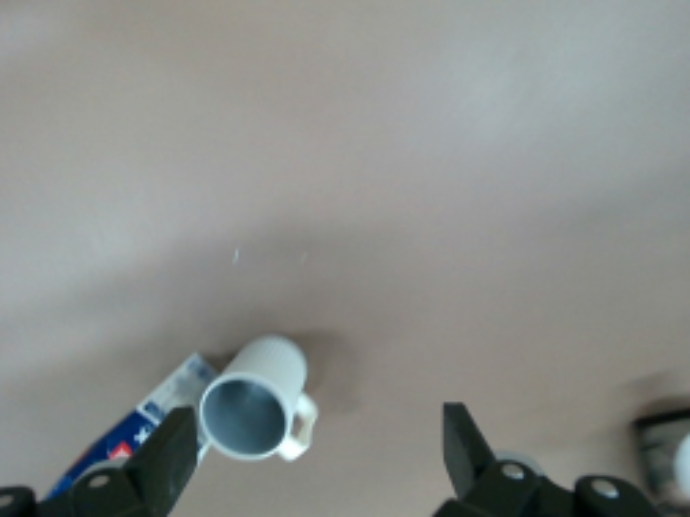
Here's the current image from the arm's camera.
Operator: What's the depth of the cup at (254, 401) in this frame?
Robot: Estimated at 16.6 inches.
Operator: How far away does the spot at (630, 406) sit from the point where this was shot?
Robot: Approximately 16.9 inches.
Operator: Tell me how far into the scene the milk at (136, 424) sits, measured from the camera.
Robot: Its depth is about 14.1 inches.
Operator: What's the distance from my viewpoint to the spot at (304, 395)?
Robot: It's about 17.8 inches away.
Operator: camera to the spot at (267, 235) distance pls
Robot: The spot at (267, 235) sits about 16.7 inches away.
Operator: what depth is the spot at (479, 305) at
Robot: Approximately 16.5 inches.
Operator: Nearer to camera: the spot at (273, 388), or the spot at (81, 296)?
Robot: The spot at (273, 388) is in front.
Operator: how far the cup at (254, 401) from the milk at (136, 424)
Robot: Around 4.3 inches.
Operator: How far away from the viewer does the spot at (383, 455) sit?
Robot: Around 18.4 inches.
